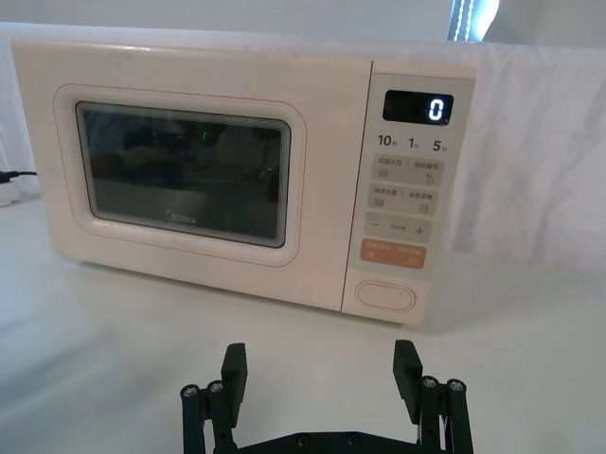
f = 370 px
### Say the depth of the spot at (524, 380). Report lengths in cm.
It's about 33.2 cm away.

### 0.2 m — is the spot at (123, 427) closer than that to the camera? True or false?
false

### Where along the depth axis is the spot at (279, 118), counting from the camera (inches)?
12.9 in or so.

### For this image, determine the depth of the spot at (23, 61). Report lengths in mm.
Looks like 358 mm.

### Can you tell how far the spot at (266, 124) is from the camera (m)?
About 0.333 m from the camera.

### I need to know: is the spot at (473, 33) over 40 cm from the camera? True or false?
true

